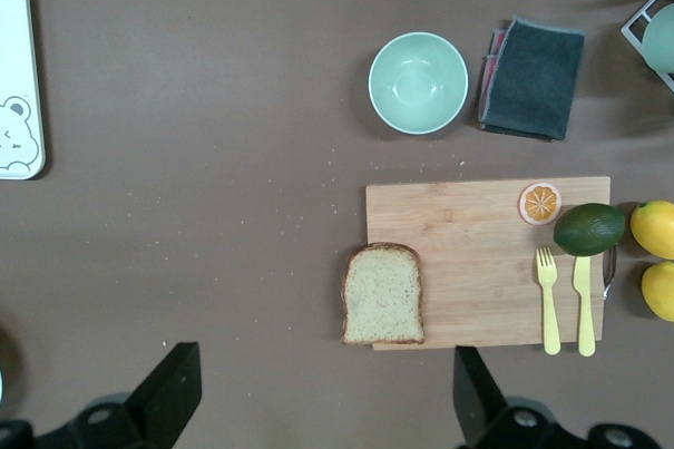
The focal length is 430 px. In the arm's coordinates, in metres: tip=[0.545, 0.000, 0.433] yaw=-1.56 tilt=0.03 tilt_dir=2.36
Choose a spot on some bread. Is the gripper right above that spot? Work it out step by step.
Bread: at (382, 289)
Going straight down, the gripper lands at: (354, 199)
Error right in the picture ≈ 0.037 m
Error up in the picture ≈ -0.118 m
Picture right, in the arm's axes = (cos(yaw), sin(yaw)) = (cos(-1.56), sin(-1.56)) = (0.011, -1.000)
Picture up, in the arm's axes = (-sin(yaw), cos(yaw)) = (1.000, 0.011)
Move = error right · picture right + error up · picture up = 0.037 · (0.011, -1.000) + (-0.118) · (1.000, 0.011) = (-0.118, -0.038) m
Target = tip + move = (0.545, 0.000) + (-0.118, -0.038) = (0.427, -0.038) m
Length of the move = √((-0.118)² + (-0.038)²) = 0.124 m
Lined up (within 0.02 m)? 0.124 ≥ 0.02, so no
